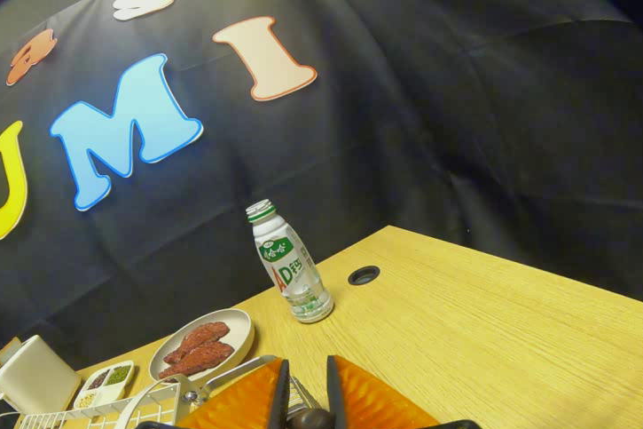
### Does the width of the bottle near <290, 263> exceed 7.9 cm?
no

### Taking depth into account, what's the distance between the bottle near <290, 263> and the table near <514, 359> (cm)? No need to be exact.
27 cm

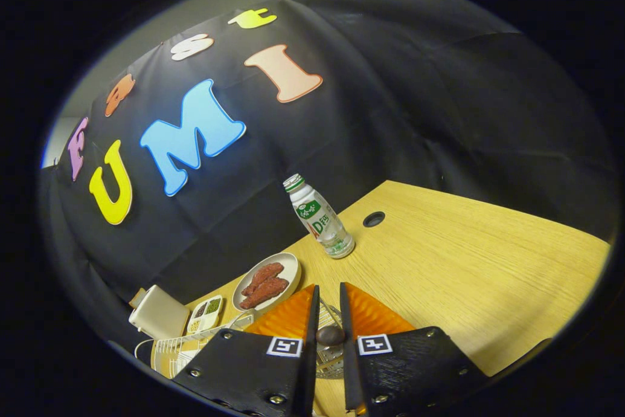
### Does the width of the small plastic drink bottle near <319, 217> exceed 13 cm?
no

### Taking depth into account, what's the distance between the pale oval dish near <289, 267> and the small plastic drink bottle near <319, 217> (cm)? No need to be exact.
19 cm

